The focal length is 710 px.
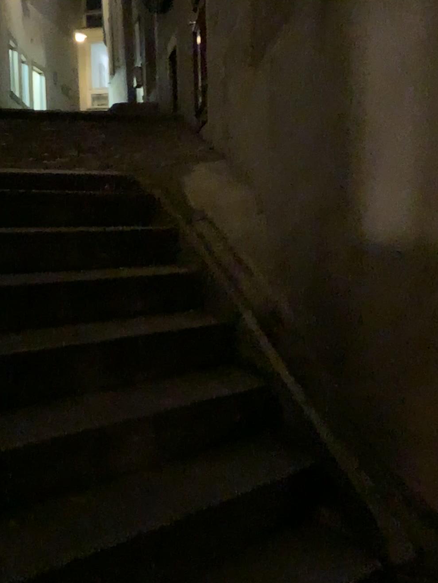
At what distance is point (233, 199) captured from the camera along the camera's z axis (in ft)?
12.2

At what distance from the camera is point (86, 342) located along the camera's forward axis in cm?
254

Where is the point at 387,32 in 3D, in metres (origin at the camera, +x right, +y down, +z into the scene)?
(0.52, -0.80, 2.16)

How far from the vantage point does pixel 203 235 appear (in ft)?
11.0

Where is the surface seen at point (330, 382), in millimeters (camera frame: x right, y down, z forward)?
(390, 318, 2491)

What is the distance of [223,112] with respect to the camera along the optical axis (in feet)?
14.7

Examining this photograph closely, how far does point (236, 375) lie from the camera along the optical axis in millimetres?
2681

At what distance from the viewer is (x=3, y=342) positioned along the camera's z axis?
2341 millimetres

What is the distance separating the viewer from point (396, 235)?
2.15m

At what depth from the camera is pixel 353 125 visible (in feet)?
7.33

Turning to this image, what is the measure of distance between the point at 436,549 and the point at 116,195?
2350mm

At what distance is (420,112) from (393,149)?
132mm

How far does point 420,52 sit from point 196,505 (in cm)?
148

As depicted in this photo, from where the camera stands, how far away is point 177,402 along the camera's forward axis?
2.35 meters

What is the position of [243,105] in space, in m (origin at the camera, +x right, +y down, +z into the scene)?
(0.14, -1.05, 3.97)

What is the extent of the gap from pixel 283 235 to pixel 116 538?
165cm
